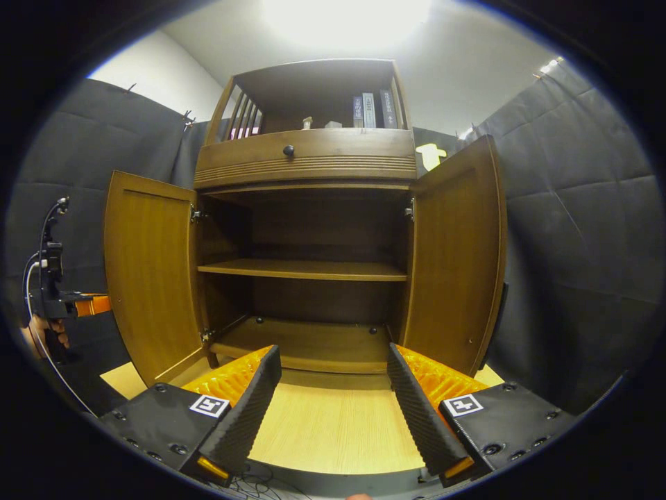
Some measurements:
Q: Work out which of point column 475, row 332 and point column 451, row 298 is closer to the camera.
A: Point column 475, row 332
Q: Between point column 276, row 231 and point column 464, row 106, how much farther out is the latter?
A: 23.5 centimeters
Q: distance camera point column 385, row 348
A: 62.4 centimeters
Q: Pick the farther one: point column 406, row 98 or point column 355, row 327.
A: Point column 355, row 327
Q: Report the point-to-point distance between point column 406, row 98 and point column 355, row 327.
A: 90.1 centimeters
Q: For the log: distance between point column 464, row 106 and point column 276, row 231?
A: 162.7 centimeters
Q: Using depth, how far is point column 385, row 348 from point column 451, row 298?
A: 44.8 centimeters
